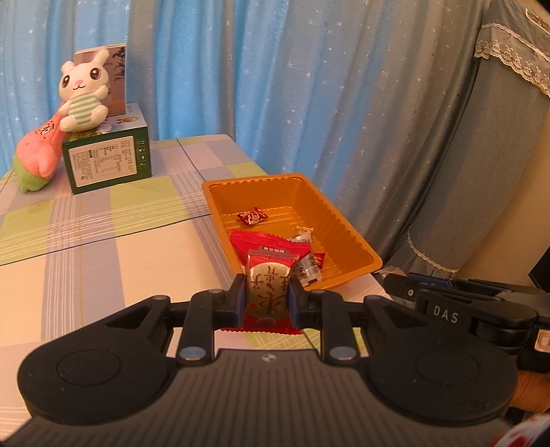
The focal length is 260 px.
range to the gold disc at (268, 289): 135 mm
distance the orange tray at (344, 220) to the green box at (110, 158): 500 mm
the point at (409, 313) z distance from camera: 79 mm
